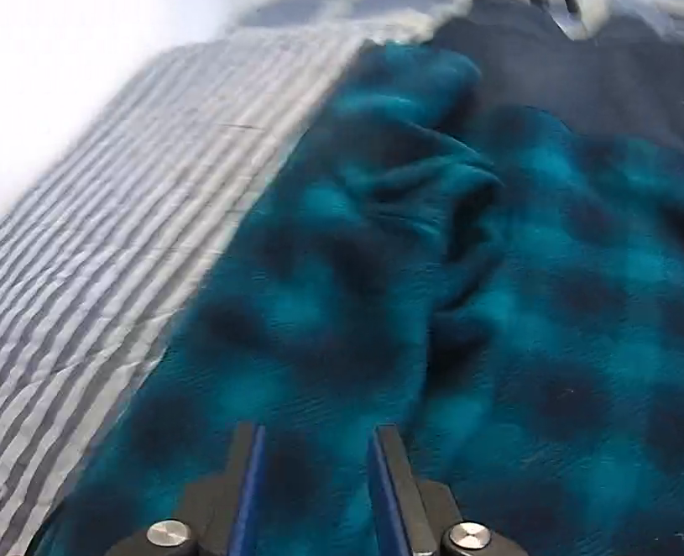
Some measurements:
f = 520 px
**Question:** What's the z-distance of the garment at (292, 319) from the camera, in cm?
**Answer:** 24.5 cm

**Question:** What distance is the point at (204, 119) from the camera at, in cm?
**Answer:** 46.0 cm

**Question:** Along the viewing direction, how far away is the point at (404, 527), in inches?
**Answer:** 3.2 in

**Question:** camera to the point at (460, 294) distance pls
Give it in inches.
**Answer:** 9.9 in

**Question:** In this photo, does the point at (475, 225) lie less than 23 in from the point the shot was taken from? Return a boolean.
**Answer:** true

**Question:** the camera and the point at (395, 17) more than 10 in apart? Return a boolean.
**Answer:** true

